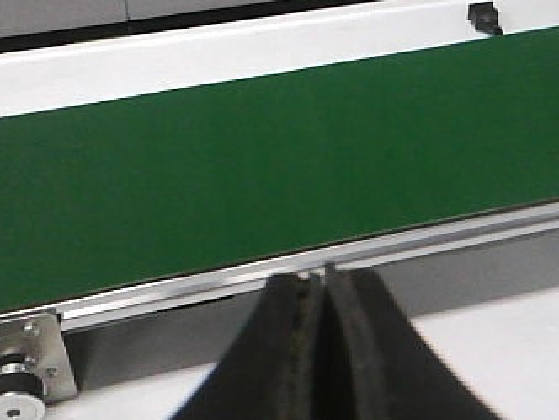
I'd like to know the distance between point <403, 368> and point <319, 196>.
A: 34cm
B: 17cm
C: 69cm
-> A
How far away does point <91, 263> sit from the point where this was shot?
A: 25cm
B: 107cm
C: 66cm
D: 41cm
-> D
What's the depth to point <512, 206>?
A: 4cm
B: 42cm
C: 19cm
D: 9cm
-> B
How far off is point <319, 196> from whoever took this picture?
A: 43cm
B: 62cm
-> A
How much further from the camera does point <273, 240> appear to be than point <403, 368>?
A: 15cm
B: 32cm
-> B
the depth at point <15, 191>?
A: 91cm
B: 183cm
C: 45cm
-> C
So how far away from us is point <76, 312> in this picture?
A: 56cm
B: 20cm
C: 40cm
D: 28cm
-> C
